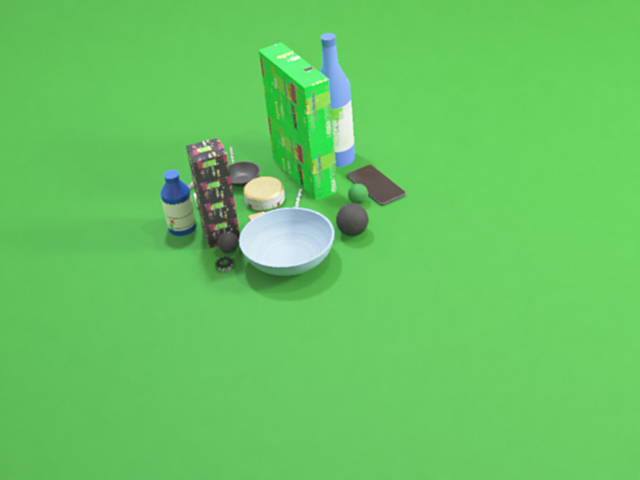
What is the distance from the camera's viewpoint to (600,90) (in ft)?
7.582

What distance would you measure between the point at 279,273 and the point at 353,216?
19.9 cm

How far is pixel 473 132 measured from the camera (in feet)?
7.254

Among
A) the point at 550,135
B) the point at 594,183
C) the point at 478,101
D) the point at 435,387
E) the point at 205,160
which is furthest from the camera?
the point at 478,101

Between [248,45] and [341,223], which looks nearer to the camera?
[341,223]

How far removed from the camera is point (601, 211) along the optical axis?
1944 millimetres

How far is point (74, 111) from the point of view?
7.992 feet

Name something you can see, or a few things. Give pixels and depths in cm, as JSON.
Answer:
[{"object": "box", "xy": [299, 120], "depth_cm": 196.5}]

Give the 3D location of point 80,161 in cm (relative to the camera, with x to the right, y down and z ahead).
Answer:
(-56.3, -18.4, 224.9)

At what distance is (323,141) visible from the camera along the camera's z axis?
197.5cm

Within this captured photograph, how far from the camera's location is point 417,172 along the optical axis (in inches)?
82.82

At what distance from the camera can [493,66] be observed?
8.019ft

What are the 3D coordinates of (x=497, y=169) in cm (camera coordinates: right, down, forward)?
(38.7, -15.4, 208.8)

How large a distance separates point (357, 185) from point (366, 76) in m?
0.543

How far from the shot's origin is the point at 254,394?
5.344 ft

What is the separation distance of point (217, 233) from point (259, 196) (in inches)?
5.52

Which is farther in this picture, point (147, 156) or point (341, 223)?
point (147, 156)

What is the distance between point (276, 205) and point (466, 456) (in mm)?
753
